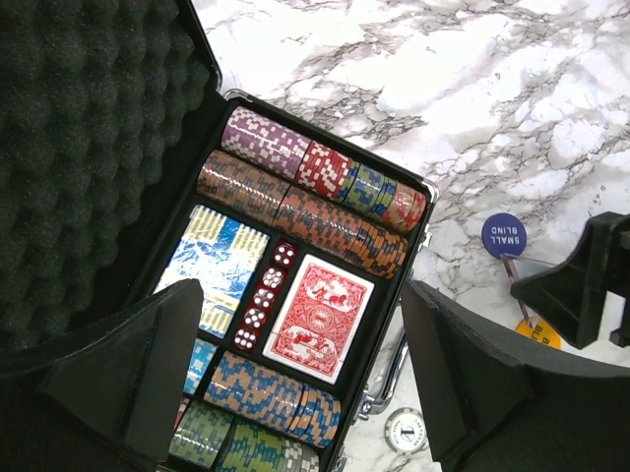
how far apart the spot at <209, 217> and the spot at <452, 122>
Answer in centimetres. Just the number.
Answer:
26.3
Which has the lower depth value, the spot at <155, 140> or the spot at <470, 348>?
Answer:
spot at <470, 348>
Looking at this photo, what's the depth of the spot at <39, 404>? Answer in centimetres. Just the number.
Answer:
6.3
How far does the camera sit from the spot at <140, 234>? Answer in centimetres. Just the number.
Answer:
29.4
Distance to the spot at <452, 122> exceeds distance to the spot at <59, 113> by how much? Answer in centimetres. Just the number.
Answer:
19.6
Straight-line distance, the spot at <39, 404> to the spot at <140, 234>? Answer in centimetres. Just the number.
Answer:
25.1
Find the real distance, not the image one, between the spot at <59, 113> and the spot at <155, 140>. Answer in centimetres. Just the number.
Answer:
8.6
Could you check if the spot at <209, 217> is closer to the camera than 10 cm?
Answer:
no
